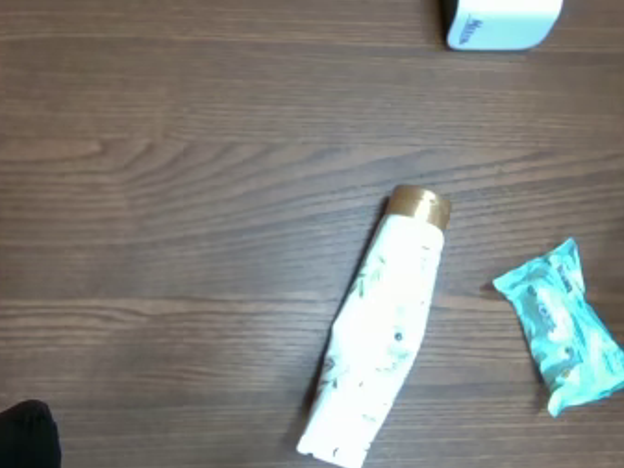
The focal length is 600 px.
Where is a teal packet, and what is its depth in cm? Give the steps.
Location: (586, 367)
Endpoints: (531, 261), (596, 398)
Size in the image = √((596 - 531)² + (398 - 261)²) = 152 px
True size ≈ 11.8 cm
Depth = focal length · true size / size in the image = 600 · 11.8 / 152 = 46.6 cm
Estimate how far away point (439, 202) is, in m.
0.460
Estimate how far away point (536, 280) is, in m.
0.487
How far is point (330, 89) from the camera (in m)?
0.506
